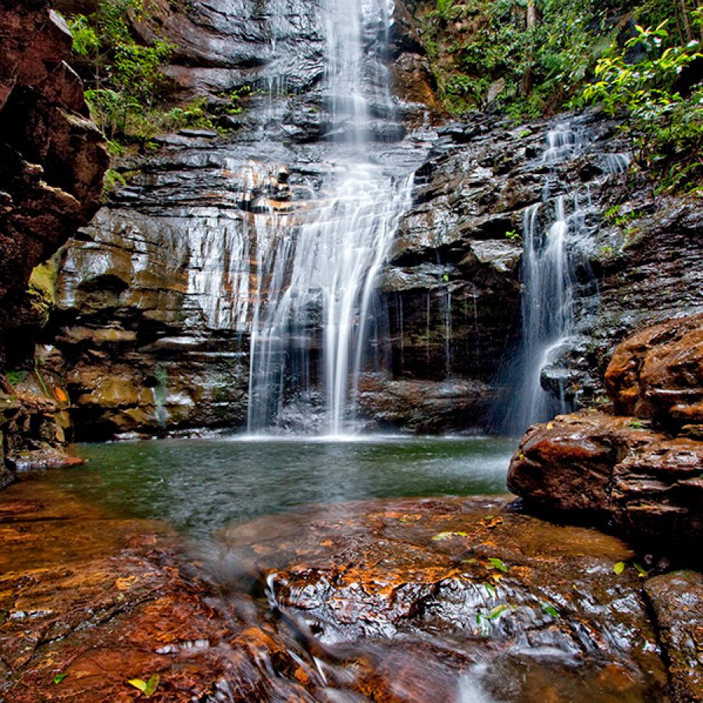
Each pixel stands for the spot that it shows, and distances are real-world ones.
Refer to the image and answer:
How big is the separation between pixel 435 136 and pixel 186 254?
1217 centimetres

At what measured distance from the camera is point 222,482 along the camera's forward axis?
526 cm

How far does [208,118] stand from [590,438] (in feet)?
63.0

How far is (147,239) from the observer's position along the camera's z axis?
35.8ft

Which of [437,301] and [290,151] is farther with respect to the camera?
[290,151]

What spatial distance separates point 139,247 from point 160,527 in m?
9.29

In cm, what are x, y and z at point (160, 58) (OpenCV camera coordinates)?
(-785, -1208, 1695)

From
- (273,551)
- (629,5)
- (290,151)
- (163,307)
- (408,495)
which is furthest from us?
(290,151)

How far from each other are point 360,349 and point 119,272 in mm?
6170

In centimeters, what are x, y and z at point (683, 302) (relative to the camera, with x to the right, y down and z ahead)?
(488, -72, 605)

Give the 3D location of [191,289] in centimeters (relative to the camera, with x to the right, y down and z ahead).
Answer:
(-427, -167, 1102)

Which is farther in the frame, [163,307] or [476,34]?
[476,34]

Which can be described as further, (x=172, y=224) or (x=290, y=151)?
(x=290, y=151)

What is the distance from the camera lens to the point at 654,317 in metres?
6.10

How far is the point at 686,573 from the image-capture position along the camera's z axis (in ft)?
6.95

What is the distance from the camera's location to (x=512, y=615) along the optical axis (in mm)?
1988

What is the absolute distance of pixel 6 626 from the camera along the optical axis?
1.76m

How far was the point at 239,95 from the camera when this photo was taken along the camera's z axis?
18.6 meters

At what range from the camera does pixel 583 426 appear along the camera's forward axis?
340cm

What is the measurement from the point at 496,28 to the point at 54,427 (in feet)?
75.0

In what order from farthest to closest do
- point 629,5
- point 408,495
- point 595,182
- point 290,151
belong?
1. point 290,151
2. point 629,5
3. point 595,182
4. point 408,495

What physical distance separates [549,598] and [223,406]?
9372mm

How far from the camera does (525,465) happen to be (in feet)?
11.2
